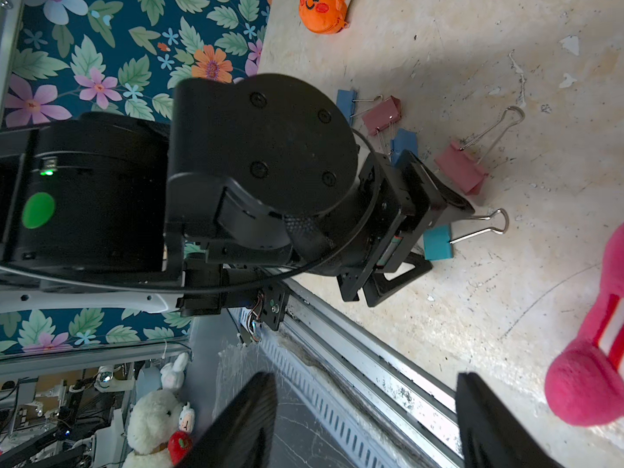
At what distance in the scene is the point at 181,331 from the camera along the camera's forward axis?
86.2cm

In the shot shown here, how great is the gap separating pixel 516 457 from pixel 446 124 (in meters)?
0.289

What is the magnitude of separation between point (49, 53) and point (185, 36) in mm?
243

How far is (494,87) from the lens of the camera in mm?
245

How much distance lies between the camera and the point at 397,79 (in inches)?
13.54

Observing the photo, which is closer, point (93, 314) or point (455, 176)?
point (455, 176)

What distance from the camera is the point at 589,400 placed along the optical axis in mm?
129

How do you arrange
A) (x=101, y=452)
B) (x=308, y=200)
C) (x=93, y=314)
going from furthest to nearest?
1. (x=101, y=452)
2. (x=93, y=314)
3. (x=308, y=200)

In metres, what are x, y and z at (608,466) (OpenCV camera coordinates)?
(0.192, 0.142, 0.166)

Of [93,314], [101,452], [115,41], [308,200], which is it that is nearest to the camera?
[308,200]

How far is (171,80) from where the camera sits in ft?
2.362

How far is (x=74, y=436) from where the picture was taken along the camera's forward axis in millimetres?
1201

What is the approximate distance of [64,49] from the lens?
62.2 centimetres

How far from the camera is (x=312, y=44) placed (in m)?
0.514

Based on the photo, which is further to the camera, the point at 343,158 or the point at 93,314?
the point at 93,314

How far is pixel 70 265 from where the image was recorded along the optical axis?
0.435 ft

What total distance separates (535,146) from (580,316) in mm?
128

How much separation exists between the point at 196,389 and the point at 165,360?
15.2 cm

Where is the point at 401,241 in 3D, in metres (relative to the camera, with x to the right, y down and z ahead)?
(0.060, 0.004, 0.188)

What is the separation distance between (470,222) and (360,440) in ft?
0.839

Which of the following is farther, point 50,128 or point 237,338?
point 237,338

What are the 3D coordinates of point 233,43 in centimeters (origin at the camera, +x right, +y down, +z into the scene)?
(-19.3, -45.3, 76.6)

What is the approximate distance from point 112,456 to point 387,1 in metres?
1.525
